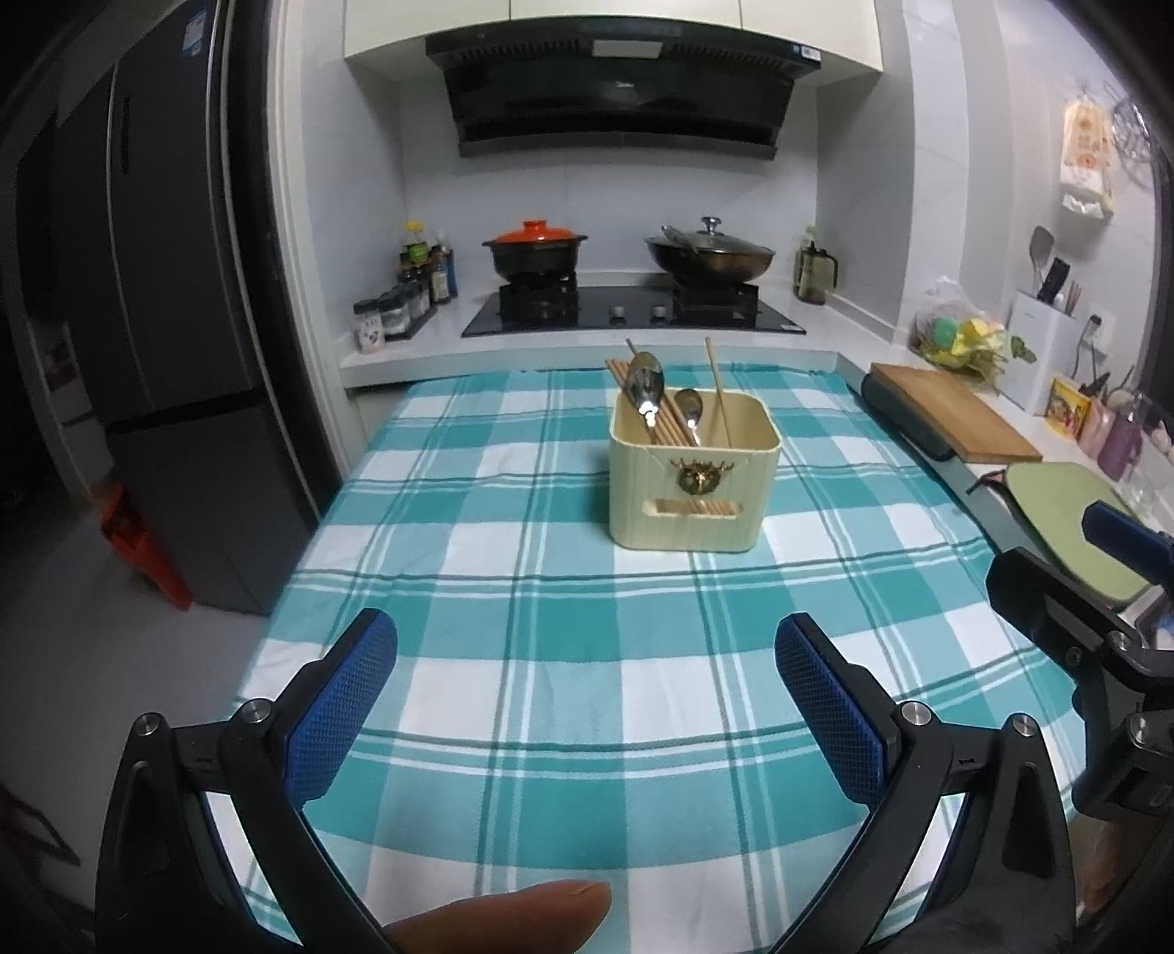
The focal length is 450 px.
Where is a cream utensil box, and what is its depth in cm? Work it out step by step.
Position in the image: (658, 488)
Edge pixels: (610, 469), (775, 471)
Size in the image = sqrt((775 - 610)**2 + (471 - 469)**2) = 165 px
Actual size ~ 15.4 cm
Distance from the camera = focal length * actual size / size in the image = 450 * 15.4 / 165 = 42.0 cm
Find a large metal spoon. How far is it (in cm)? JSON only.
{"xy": [687, 398], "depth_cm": 47.7}
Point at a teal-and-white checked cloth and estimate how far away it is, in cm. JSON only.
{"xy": [585, 707], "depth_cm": 32.1}
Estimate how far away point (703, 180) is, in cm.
107.9
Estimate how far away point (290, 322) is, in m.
0.68
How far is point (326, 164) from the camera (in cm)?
63.1
